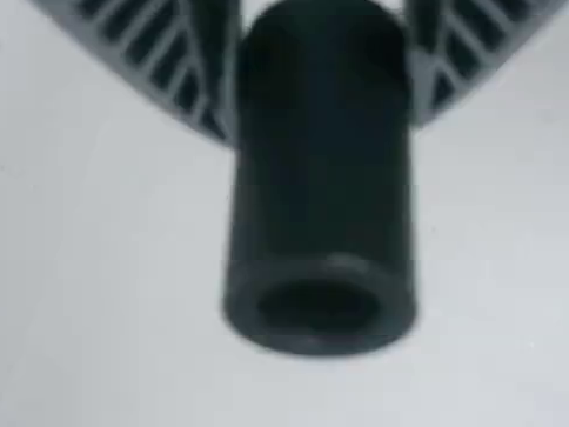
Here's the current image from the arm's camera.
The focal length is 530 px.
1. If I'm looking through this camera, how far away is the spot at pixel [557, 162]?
Around 0.331 m.
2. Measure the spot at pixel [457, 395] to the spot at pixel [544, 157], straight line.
Looks like 0.151 m.
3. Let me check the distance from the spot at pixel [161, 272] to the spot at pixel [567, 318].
My estimate is 0.241 m.
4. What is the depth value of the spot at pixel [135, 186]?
0.293 m or so.
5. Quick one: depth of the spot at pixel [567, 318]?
0.327 m or so.
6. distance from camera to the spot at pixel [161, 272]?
I'd say 0.294 m.
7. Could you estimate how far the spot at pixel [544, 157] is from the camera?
The camera is 0.330 m from the spot at pixel [544, 157].
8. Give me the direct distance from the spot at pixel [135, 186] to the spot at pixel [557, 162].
0.250 m
